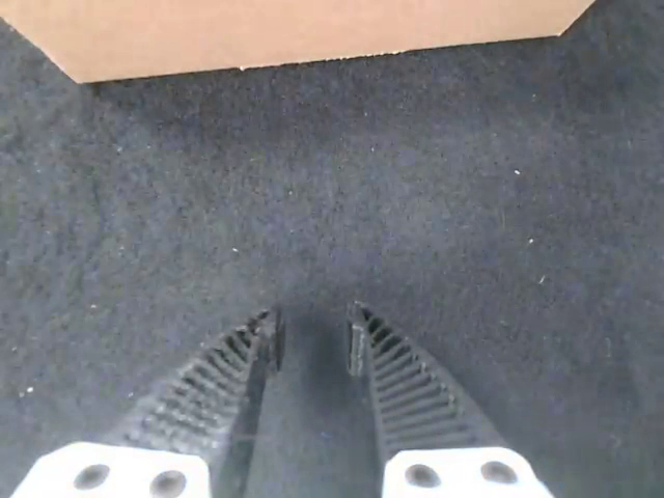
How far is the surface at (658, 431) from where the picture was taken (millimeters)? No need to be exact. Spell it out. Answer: One hundred sixty-seven millimetres
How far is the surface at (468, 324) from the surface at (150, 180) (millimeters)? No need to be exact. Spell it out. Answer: One hundred twenty-three millimetres
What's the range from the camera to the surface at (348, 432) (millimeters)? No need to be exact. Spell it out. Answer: One hundred sixty millimetres
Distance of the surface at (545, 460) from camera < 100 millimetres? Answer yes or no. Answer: No
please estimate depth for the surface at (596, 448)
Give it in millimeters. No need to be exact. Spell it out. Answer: One hundred sixty-four millimetres
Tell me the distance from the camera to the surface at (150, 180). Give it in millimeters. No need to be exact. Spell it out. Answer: One hundred sixty-six millimetres
